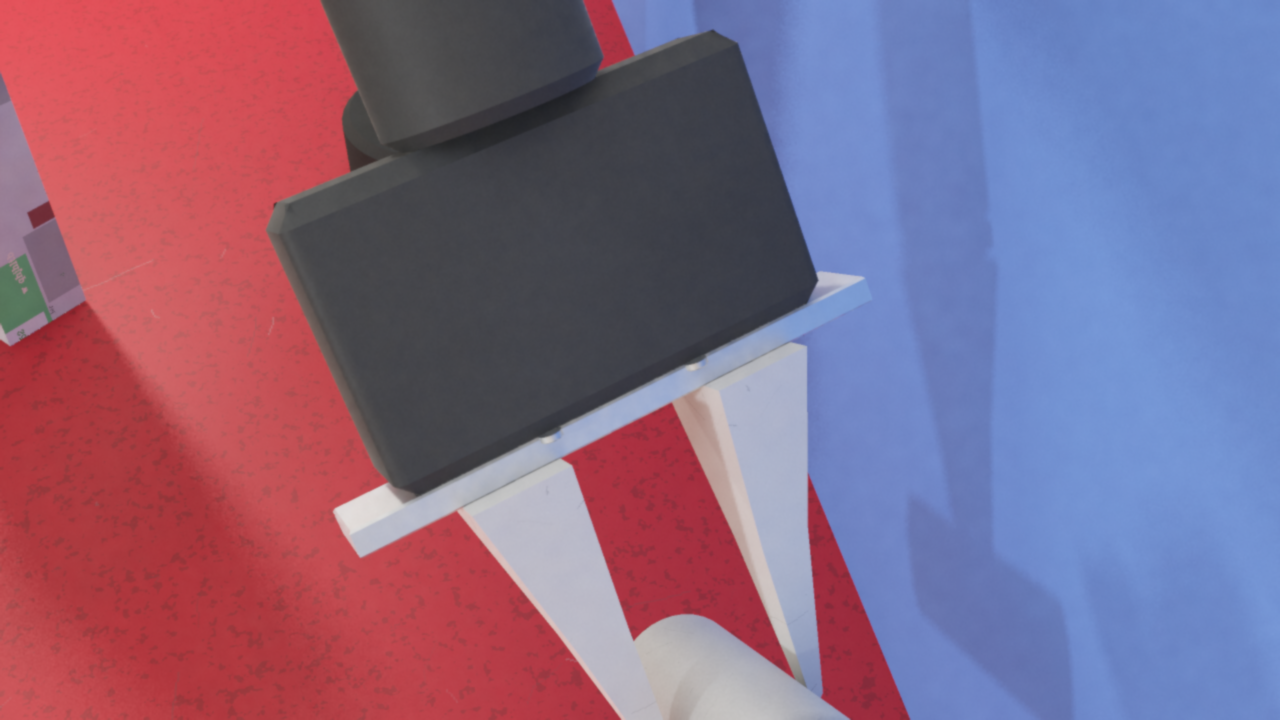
[request] Range to pixel (956, 622) (cm)?
[reply] Roughly 36.2cm.
[request] How far off is pixel (16, 190) from whoever took this picture (cm)?
[reply] It's 50.6cm away.
[request] Estimate how far from the lens pixel (405, 219) is. In cm, please.
[reply] Approximately 24.0cm.
[request] what is distance of pixel (1088, 685) to the camera
In cm, please.
[reply] Around 29.0cm.
[request] Is distance camera to pixel (1148, 518) smaller than 13cm? Reply YES or NO.
[reply] NO
